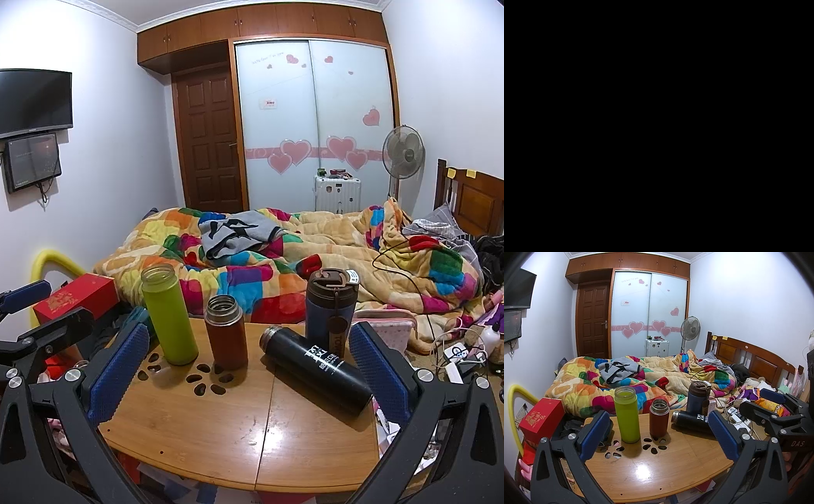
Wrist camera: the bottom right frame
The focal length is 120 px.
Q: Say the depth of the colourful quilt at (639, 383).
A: The camera is 78.3 centimetres from the colourful quilt at (639, 383).
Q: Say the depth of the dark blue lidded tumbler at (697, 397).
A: The camera is 39.7 centimetres from the dark blue lidded tumbler at (697, 397).
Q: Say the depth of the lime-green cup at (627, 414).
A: The camera is 28.8 centimetres from the lime-green cup at (627, 414).
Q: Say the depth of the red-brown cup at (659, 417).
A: The camera is 32.8 centimetres from the red-brown cup at (659, 417).
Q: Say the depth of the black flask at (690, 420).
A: The camera is 38.2 centimetres from the black flask at (690, 420).
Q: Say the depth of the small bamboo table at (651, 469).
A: The camera is 25.5 centimetres from the small bamboo table at (651, 469).
